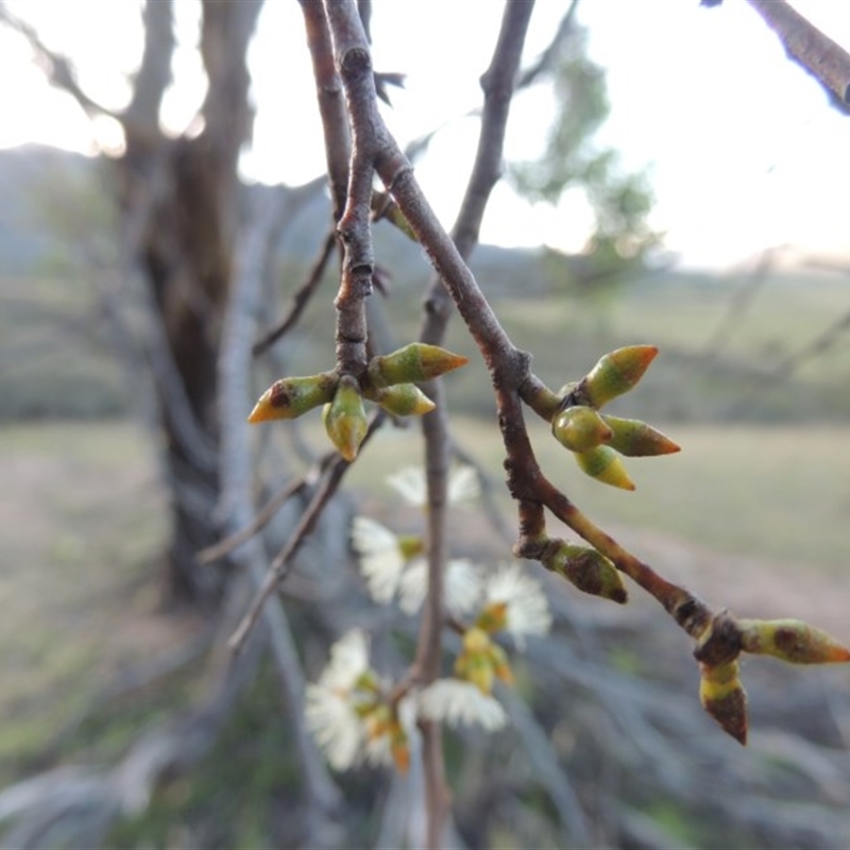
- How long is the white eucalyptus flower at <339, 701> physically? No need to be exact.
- approximately 2 cm
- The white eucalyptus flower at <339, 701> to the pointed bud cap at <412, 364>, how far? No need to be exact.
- approximately 9 cm
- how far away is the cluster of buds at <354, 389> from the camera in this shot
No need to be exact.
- approximately 10 cm
